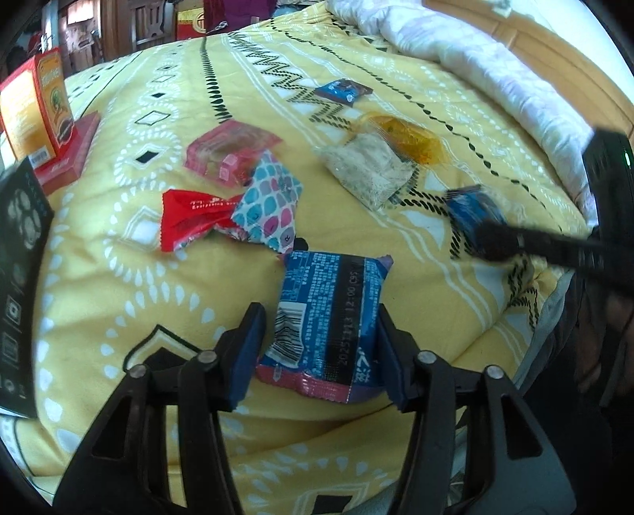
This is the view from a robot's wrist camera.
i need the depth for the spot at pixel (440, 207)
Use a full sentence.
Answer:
Along the camera's viewing axis, the spot at pixel (440, 207) is 18.8 cm out.
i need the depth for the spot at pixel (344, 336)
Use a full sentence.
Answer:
Along the camera's viewing axis, the spot at pixel (344, 336) is 9.5 cm out.
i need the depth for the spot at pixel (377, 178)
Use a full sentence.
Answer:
Along the camera's viewing axis, the spot at pixel (377, 178) is 17.9 cm out.
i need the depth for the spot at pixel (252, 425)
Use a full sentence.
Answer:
Along the camera's viewing axis, the spot at pixel (252, 425) is 8.3 cm out.
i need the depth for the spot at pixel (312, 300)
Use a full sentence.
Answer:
Along the camera's viewing axis, the spot at pixel (312, 300) is 10.4 cm out.
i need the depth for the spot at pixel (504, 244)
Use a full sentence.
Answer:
Along the camera's viewing axis, the spot at pixel (504, 244) is 13.3 cm out.
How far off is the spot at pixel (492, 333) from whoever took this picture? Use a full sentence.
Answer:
The picture puts the spot at pixel (492, 333) at a depth of 12.8 cm.
